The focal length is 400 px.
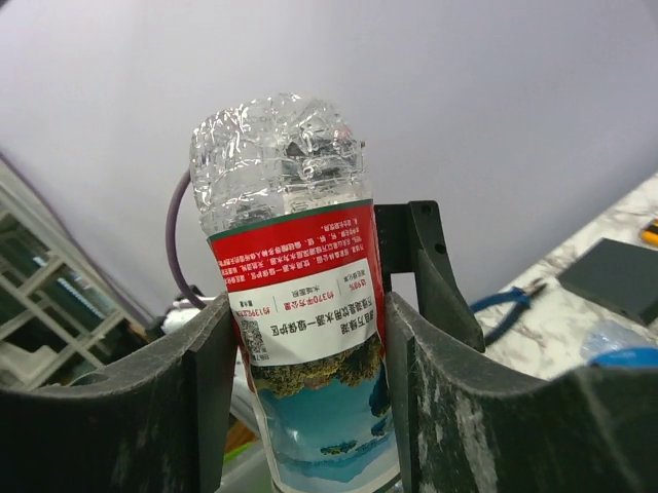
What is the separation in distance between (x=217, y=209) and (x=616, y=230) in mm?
747

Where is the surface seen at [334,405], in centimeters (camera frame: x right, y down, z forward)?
(0.1, 4.6, 11.9)

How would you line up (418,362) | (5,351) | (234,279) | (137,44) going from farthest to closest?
(5,351)
(137,44)
(234,279)
(418,362)

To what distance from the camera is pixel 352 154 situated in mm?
126

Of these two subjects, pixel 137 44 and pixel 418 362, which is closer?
pixel 418 362

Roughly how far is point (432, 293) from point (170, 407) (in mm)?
191

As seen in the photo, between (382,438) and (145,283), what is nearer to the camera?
(382,438)

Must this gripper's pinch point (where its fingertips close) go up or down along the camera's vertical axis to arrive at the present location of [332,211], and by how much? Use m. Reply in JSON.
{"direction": "up", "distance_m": 0.031}

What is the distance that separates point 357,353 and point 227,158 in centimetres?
6.9

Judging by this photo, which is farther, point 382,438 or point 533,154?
point 533,154

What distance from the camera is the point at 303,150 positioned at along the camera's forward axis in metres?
0.12

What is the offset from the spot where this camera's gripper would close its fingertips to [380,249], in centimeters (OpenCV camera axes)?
(3.9, -2.0, 12.8)

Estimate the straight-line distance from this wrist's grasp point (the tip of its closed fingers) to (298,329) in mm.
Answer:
35

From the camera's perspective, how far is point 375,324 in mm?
126

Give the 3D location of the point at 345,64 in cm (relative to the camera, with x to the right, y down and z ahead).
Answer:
(2.3, -31.6, 68.4)

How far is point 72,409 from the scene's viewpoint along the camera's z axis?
4.9 centimetres

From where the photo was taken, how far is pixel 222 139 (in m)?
0.12

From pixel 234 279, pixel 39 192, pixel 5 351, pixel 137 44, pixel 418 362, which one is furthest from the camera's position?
pixel 5 351

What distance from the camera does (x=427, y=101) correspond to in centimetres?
70.7

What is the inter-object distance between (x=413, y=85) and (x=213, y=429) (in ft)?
2.30

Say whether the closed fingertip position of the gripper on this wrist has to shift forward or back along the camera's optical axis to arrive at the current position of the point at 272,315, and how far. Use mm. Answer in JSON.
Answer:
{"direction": "back", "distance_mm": 34}

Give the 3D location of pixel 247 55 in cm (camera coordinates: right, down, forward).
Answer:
(-14.2, -32.4, 67.0)

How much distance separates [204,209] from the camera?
124 millimetres

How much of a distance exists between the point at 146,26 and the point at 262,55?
0.19 m

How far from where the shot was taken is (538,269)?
2.392 feet

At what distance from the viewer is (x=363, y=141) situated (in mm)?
719

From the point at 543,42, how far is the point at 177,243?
28.95 inches
